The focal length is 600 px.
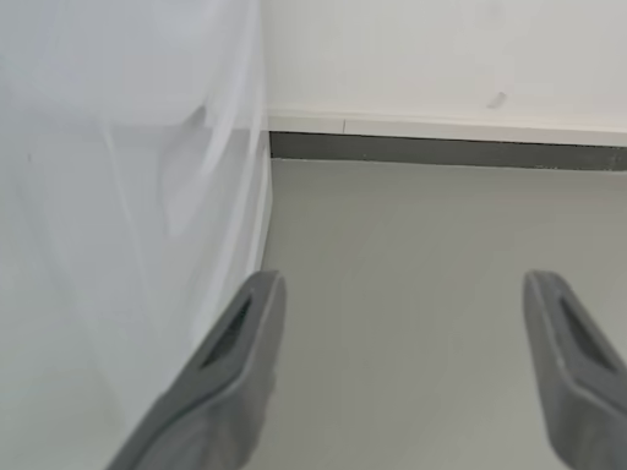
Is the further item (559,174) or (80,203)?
(559,174)

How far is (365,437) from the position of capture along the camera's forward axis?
559 mm

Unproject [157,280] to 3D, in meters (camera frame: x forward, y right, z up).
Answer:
(0.322, -0.079, -0.023)

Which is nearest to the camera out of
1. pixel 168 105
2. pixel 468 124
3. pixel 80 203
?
pixel 80 203

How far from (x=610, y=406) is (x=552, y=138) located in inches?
32.76

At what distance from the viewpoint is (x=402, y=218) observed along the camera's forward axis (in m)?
0.80

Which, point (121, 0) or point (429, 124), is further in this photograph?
point (429, 124)

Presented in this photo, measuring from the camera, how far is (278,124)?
86.3cm

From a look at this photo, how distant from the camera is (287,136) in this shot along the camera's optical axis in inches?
34.98

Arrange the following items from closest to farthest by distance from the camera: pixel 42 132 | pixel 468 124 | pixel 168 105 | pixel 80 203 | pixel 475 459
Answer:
1. pixel 42 132
2. pixel 80 203
3. pixel 168 105
4. pixel 475 459
5. pixel 468 124

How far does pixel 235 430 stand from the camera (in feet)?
0.28

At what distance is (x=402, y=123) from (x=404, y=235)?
175 mm

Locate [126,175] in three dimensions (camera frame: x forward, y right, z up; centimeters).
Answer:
(27.6, -8.0, 2.6)

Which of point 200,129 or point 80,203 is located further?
point 200,129

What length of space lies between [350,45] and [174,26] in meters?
0.48

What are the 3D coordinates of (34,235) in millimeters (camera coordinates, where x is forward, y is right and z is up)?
(216, -93, 0)

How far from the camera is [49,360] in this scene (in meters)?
0.26

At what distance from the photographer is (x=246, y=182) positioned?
1.992ft

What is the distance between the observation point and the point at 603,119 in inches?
32.26

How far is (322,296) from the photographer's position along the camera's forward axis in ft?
2.30

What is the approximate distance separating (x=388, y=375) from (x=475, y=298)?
0.503 ft

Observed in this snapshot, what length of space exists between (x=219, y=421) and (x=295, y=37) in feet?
2.52

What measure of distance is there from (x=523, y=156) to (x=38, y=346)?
756 mm
